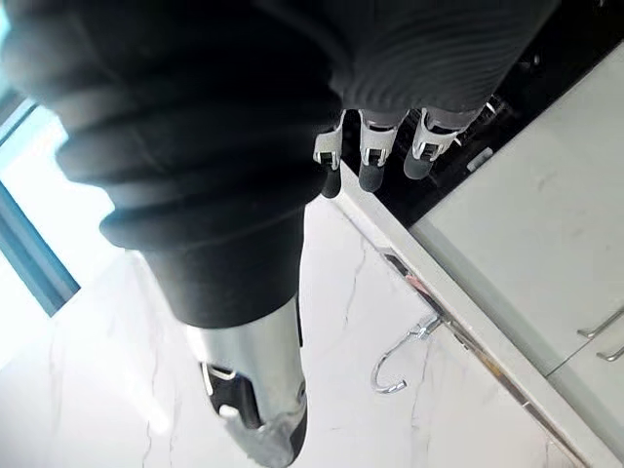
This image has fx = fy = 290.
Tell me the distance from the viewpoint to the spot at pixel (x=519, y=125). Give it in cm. 57.8
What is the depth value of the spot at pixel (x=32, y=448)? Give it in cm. 91.3
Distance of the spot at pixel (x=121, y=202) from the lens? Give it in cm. 5.3
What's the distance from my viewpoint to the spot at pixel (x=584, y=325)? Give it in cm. 56.6
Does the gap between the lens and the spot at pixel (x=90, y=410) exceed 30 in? yes
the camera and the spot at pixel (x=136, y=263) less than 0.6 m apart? no
